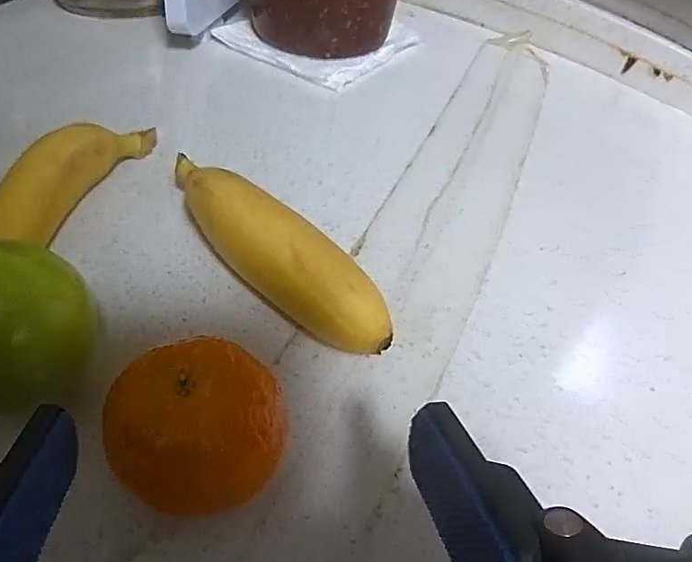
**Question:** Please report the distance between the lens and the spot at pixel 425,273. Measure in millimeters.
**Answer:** Looks like 211 millimeters.

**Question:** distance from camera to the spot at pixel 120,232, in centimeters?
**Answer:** The camera is 20.2 centimeters from the spot at pixel 120,232.

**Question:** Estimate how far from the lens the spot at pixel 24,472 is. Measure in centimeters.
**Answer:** It's roughly 7.9 centimeters from the lens.

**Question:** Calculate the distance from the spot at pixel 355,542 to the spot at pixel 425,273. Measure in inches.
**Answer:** My estimate is 4.1 inches.

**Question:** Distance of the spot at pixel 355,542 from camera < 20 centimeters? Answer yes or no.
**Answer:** yes

